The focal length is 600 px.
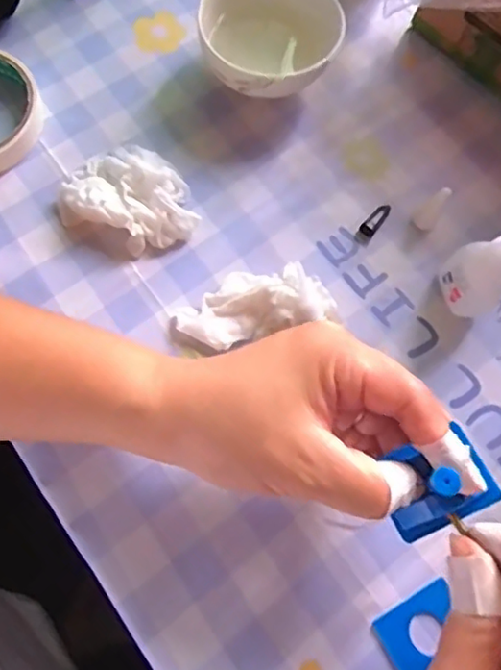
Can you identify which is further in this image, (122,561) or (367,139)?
(367,139)

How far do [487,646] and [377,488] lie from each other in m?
0.06

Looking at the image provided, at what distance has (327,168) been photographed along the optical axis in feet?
1.24

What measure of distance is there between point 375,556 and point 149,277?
0.19 m

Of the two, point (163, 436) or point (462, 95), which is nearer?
point (163, 436)

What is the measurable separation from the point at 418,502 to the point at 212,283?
0.16m

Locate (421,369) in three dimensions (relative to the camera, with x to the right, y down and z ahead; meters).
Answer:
(0.094, 0.018, 0.352)

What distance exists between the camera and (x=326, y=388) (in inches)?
9.61

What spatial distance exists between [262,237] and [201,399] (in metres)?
0.15

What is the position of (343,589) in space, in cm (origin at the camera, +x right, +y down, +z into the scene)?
(4.3, 12.1, 31.5)

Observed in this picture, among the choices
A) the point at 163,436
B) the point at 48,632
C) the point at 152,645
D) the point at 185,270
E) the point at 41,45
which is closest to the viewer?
the point at 163,436

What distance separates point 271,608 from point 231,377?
0.13 metres

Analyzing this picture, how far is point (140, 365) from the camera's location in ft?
0.85

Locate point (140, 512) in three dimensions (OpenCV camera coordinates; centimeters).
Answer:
(-5.6, 8.8, 31.2)

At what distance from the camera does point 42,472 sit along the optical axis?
0.31 meters

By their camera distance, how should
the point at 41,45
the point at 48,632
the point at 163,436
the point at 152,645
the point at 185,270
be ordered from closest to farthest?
the point at 163,436 < the point at 152,645 < the point at 185,270 < the point at 41,45 < the point at 48,632

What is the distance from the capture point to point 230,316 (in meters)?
0.34

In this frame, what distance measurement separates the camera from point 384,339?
35.3 cm

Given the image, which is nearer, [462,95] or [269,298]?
[269,298]

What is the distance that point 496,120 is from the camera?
1.338ft

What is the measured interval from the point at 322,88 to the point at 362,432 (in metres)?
0.24

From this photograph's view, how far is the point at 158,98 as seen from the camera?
0.38m

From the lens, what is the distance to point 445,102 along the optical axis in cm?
41.1
